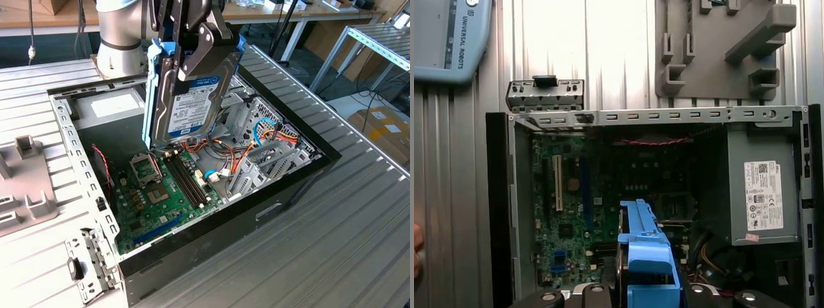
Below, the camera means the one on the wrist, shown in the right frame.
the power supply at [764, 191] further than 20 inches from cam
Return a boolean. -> False
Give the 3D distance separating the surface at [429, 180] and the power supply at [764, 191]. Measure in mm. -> About 487 millimetres
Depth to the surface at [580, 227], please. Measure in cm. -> About 44.2 centimetres
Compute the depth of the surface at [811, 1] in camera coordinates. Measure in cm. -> About 49.0 centimetres
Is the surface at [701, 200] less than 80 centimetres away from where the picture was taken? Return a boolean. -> True
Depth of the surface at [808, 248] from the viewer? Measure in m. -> About 0.305 metres
